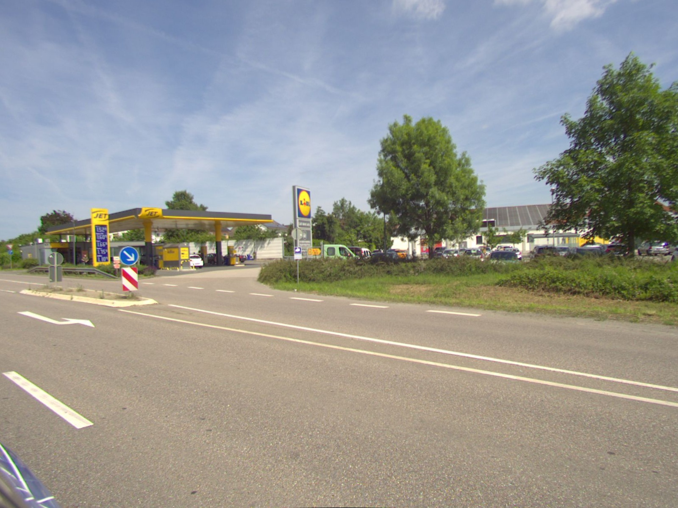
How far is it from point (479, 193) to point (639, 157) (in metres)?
6.37

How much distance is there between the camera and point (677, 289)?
1197 centimetres

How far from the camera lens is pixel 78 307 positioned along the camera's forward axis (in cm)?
1359

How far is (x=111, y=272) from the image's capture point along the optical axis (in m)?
35.1

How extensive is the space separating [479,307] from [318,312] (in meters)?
4.44

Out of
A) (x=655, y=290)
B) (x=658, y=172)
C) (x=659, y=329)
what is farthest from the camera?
(x=658, y=172)

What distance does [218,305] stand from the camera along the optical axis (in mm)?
13655

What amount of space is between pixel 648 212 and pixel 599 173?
2464 millimetres

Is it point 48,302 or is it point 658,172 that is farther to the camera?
point 658,172

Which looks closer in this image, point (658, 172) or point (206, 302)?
point (206, 302)

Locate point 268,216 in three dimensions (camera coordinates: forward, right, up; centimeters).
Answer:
(5206, -869, 448)

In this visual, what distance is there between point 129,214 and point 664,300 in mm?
41816

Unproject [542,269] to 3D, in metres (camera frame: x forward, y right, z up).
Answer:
(17.93, 8.70, -0.65)

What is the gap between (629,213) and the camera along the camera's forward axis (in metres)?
17.5

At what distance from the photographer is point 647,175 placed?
1707cm

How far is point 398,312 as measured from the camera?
11.1 metres

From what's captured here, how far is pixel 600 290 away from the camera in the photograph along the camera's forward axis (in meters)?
13.5

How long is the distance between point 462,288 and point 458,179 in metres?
7.55

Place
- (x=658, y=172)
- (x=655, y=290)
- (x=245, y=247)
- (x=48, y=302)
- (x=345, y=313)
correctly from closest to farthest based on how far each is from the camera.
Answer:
(x=345, y=313) → (x=655, y=290) → (x=48, y=302) → (x=658, y=172) → (x=245, y=247)

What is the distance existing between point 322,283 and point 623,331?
1452 centimetres

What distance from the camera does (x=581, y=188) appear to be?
18.0 meters

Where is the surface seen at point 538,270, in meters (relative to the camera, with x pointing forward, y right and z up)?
(15.06, 7.16, -0.59)

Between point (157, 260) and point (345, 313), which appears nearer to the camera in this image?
point (345, 313)
